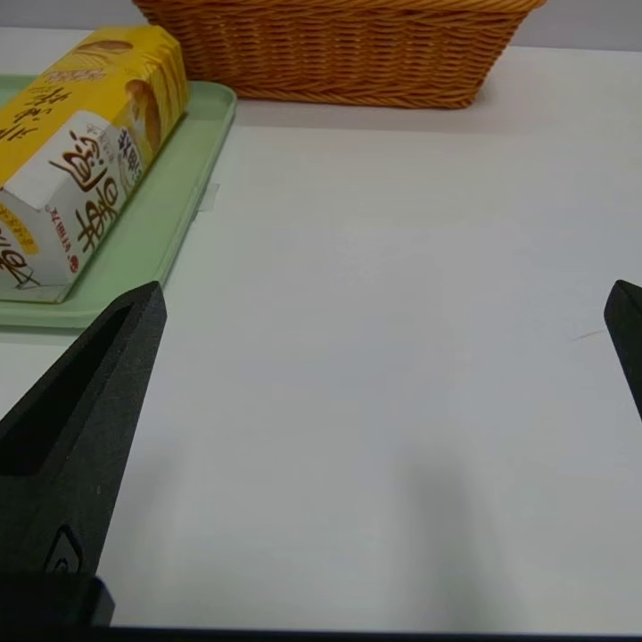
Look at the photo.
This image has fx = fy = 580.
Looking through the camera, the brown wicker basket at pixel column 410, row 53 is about 0.406m away.
